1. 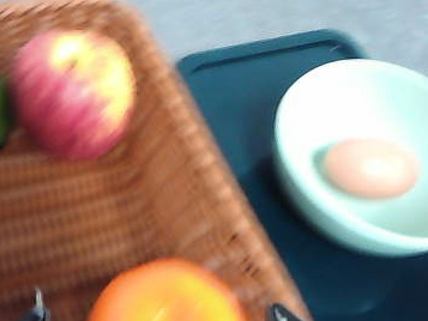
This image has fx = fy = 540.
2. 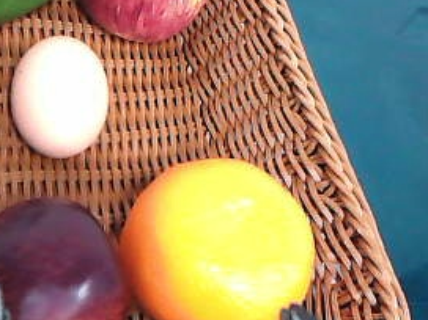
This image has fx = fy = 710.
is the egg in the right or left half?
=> left
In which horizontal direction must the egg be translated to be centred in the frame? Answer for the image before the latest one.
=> left
